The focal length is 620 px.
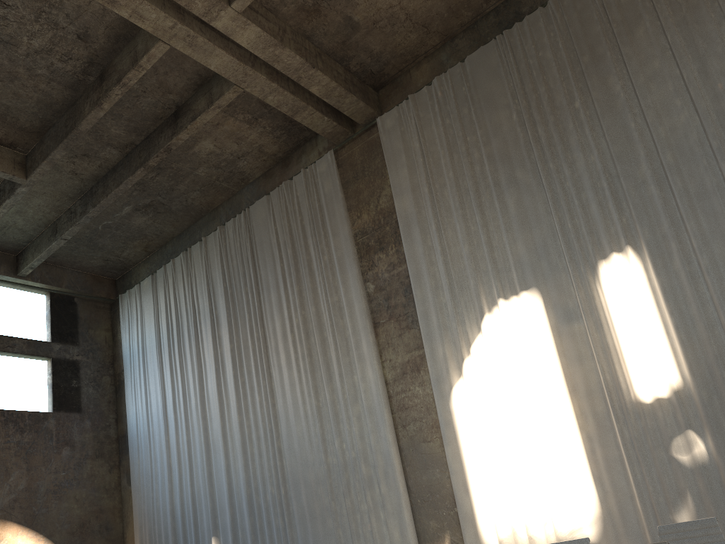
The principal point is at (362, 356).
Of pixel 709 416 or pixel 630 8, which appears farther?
pixel 630 8

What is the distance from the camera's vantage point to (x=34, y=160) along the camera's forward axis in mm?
11451

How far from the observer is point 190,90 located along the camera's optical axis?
35.8ft

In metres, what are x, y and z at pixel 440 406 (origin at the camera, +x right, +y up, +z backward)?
(1.22, -0.80, -9.80)

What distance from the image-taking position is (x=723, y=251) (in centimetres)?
761

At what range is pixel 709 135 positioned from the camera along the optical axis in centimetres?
784

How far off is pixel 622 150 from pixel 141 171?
8545 millimetres

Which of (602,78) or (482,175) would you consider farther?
(482,175)

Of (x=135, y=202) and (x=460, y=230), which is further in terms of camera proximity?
(x=135, y=202)

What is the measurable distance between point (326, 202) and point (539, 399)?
18.9ft

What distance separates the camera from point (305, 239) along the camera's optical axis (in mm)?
12243

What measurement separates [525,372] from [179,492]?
833 centimetres

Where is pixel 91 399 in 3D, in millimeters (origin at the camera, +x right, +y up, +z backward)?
(-6790, -1077, -15599)

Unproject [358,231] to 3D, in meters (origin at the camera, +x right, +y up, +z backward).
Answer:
(-0.07, 2.32, -11.61)

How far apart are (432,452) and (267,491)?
3736mm

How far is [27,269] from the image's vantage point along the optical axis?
1459 cm

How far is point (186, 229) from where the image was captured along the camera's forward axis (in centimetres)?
1514

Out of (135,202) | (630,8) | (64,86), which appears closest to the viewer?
(630,8)

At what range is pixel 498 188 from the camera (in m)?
9.67

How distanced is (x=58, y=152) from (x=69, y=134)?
560mm

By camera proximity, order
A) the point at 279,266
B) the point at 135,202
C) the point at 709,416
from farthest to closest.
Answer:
1. the point at 135,202
2. the point at 279,266
3. the point at 709,416

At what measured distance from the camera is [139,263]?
53.4 feet

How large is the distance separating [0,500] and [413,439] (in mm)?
9207
